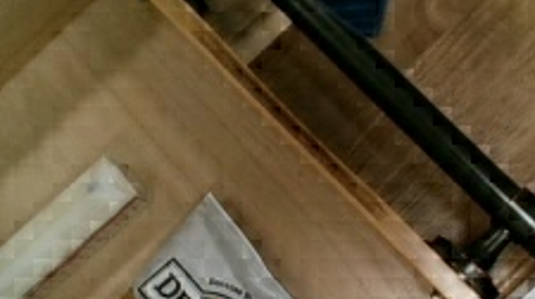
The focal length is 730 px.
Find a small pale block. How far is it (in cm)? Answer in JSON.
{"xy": [43, 245], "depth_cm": 41.6}
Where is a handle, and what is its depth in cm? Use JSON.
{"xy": [419, 115], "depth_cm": 38.6}
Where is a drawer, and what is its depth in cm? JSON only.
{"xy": [217, 150], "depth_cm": 44.9}
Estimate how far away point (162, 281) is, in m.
0.415
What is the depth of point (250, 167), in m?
0.447
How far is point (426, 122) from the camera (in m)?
0.385
